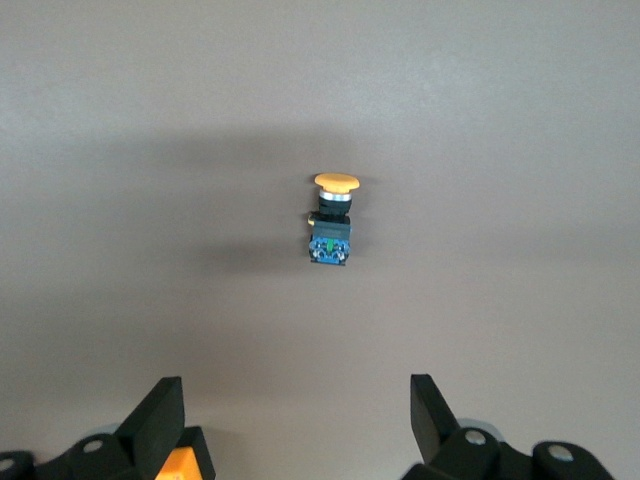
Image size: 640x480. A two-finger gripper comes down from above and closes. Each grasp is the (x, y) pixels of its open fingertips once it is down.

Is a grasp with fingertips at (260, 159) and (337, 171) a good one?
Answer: No

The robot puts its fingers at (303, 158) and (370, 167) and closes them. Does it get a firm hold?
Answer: No

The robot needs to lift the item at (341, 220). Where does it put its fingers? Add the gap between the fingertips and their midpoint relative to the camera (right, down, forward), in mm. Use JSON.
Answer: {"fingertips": [[297, 212], [362, 220]], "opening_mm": 60, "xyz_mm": [7, -23, 357]}

